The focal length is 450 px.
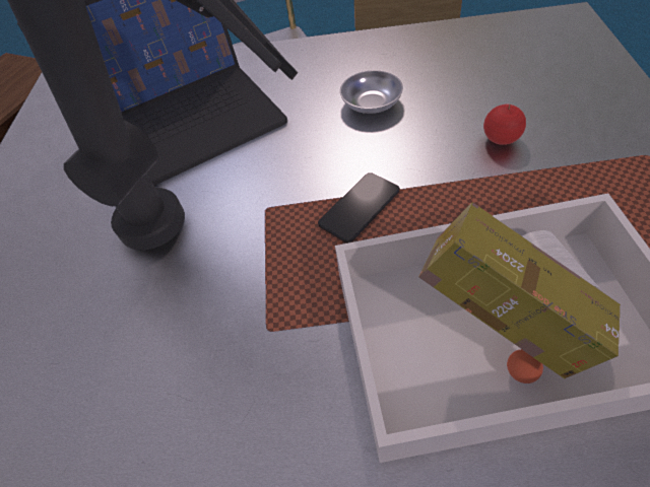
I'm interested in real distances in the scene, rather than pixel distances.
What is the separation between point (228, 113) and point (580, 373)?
759mm

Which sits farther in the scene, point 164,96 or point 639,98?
point 164,96

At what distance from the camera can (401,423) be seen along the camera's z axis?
0.54 meters

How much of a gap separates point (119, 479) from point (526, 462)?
470mm

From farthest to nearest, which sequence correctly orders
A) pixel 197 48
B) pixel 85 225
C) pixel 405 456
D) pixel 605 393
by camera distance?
1. pixel 197 48
2. pixel 85 225
3. pixel 405 456
4. pixel 605 393

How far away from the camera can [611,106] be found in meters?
0.83

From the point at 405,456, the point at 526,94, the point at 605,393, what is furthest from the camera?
the point at 526,94

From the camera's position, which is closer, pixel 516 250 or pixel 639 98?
pixel 516 250

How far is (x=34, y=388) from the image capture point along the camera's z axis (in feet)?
2.04

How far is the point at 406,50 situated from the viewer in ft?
3.33

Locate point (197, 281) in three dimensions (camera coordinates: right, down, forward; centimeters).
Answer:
(-19.6, 5.8, 69.8)

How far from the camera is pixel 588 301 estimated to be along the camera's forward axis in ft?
1.54

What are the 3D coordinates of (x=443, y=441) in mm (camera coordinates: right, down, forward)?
(126, 212, 486)

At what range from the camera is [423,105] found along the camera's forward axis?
894 millimetres

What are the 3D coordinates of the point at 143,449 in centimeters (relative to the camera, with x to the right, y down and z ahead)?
(-22.2, 25.3, 55.6)

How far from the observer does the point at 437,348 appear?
59.0 cm

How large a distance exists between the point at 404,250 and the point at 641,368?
0.32 m

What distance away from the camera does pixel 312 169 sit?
0.82 metres

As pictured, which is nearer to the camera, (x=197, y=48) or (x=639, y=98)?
(x=639, y=98)

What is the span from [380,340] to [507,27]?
2.683 ft

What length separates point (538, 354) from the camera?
0.49 meters

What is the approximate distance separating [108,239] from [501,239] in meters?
0.62

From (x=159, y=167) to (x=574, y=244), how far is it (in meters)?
0.71
